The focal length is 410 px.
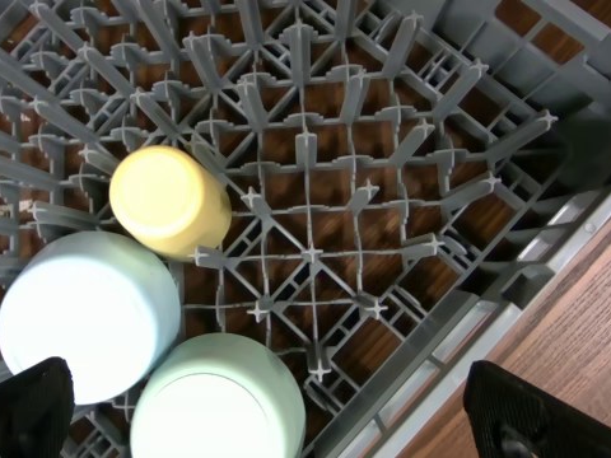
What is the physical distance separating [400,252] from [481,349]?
89mm

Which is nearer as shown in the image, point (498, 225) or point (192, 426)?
point (192, 426)

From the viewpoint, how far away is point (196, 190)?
24.3 cm

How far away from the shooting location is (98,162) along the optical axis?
1.017 ft

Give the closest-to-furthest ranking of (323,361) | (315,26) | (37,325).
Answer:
(37,325) → (323,361) → (315,26)

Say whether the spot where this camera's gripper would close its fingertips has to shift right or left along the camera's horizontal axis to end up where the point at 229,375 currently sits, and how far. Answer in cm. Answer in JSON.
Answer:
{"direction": "left", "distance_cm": 3.7}

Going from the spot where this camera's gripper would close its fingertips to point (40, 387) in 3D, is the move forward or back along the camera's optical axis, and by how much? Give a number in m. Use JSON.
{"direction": "back", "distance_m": 0.018}

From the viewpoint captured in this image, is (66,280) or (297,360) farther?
(297,360)

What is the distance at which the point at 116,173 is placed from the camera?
242mm

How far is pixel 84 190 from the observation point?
329 mm

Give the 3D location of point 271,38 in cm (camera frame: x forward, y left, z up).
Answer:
(35.6, 3.0, 16.6)

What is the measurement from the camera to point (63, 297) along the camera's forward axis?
0.783 feet

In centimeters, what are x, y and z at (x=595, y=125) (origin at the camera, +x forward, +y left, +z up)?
(31.1, -20.5, 7.4)

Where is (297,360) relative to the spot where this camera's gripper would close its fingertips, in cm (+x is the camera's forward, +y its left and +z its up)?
(23.4, -0.2, -7.0)

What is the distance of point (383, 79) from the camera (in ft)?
1.161

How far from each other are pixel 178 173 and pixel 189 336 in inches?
6.08

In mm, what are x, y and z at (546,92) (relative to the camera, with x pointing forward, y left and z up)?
(324, -180, 103)

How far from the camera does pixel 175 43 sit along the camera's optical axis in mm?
341

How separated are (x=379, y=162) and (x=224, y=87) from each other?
14.8 centimetres

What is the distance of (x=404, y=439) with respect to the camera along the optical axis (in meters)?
0.241

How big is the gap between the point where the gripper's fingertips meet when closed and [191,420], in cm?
17.9

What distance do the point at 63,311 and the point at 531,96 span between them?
1.210 feet

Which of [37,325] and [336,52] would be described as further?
[336,52]

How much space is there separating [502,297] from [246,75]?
0.838 feet

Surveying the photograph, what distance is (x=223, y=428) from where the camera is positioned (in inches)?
9.53

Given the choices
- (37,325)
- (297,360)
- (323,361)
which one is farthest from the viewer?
(297,360)

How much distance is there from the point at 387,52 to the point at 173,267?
0.811ft
